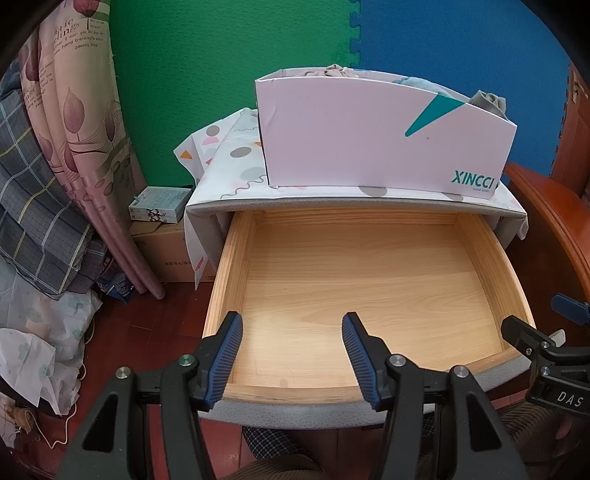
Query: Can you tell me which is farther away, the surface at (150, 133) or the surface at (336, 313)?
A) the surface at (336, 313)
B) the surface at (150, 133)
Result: B
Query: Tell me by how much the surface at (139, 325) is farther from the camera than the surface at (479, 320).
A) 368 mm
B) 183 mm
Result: A
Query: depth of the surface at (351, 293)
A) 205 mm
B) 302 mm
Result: B
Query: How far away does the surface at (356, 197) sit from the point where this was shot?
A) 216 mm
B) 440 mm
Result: A
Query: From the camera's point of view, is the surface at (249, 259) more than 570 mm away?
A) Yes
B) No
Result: B
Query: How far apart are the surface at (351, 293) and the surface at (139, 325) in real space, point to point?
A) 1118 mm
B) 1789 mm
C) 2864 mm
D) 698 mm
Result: D
